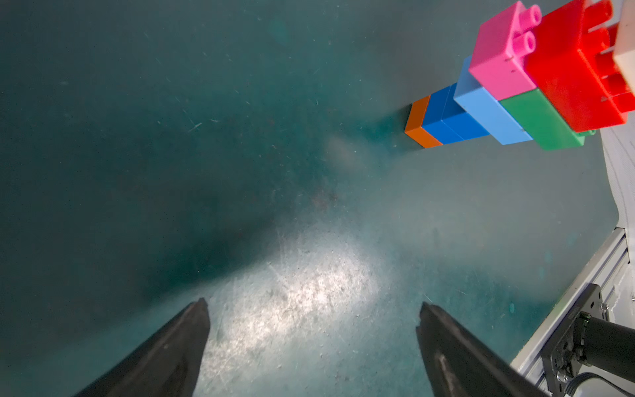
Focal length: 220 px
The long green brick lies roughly fifteen centimetres from the fingertips.
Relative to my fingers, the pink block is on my right.
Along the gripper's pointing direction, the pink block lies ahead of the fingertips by six centimetres.
